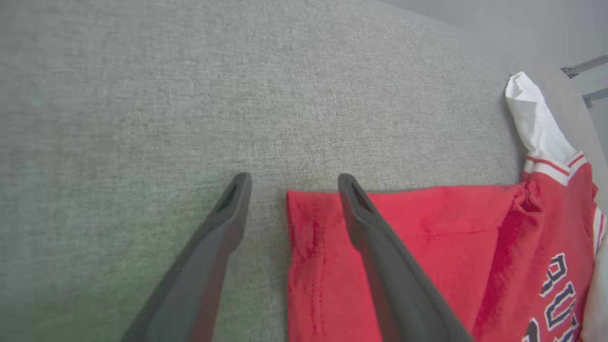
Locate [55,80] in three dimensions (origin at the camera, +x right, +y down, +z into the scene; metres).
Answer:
(-0.103, -0.035, 0.091)

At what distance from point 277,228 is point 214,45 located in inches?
3.96

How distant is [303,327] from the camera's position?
0.331 ft

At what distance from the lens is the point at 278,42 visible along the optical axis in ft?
0.46

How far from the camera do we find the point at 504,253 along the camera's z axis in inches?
6.46

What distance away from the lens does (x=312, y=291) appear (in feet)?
0.34

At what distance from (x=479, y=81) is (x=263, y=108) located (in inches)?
8.58

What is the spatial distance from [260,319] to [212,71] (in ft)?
0.39

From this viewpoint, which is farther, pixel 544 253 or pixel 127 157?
pixel 544 253

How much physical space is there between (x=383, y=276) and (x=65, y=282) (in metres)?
0.11

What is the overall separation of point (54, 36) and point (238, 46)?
81 millimetres

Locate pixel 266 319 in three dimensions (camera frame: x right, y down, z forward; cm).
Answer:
(-1.6, 6.6, 9.8)

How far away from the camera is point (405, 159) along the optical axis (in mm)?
150

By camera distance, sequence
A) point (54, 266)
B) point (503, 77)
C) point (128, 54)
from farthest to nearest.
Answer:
point (503, 77)
point (128, 54)
point (54, 266)

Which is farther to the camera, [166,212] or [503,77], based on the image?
[503,77]

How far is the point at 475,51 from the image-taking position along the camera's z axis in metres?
0.24

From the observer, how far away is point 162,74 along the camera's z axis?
10.8 centimetres

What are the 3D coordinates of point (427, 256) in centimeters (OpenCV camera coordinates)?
(7.5, 5.6, 13.9)

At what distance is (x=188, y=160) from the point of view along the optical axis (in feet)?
0.33

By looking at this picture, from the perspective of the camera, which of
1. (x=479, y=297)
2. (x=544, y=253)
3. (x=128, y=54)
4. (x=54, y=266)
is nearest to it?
(x=54, y=266)

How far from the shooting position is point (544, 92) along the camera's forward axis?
11.26 inches

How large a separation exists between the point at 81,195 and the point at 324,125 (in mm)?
113

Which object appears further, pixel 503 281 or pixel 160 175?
pixel 503 281
